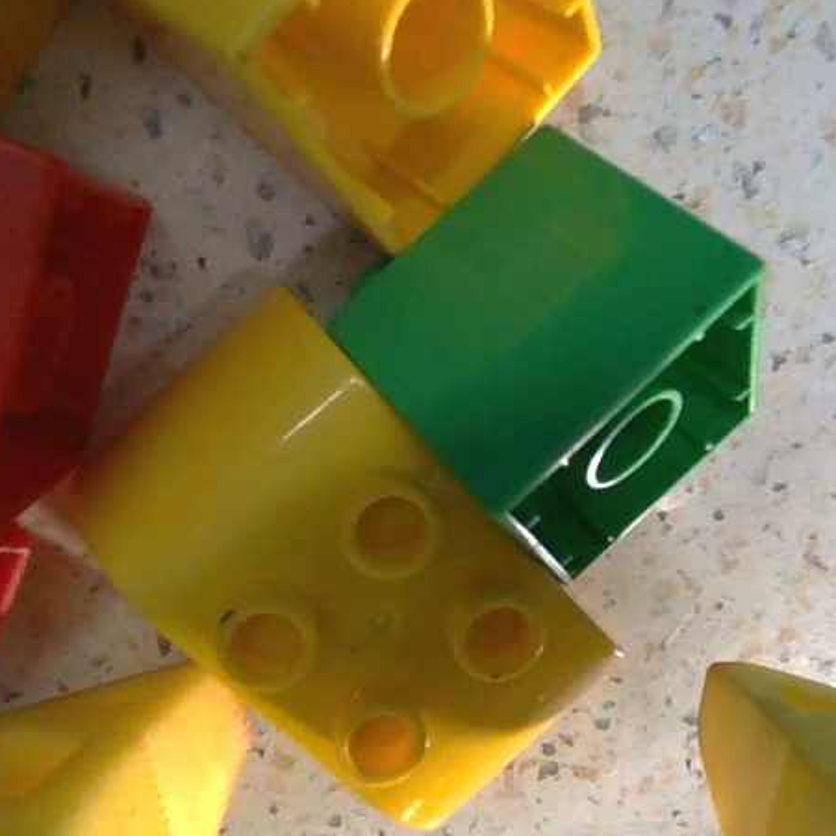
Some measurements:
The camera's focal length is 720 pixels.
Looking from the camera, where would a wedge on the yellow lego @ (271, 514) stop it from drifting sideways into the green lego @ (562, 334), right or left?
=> right
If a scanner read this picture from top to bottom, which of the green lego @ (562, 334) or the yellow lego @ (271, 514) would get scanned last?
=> the yellow lego
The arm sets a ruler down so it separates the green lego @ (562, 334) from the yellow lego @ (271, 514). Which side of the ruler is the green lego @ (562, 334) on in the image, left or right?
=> right
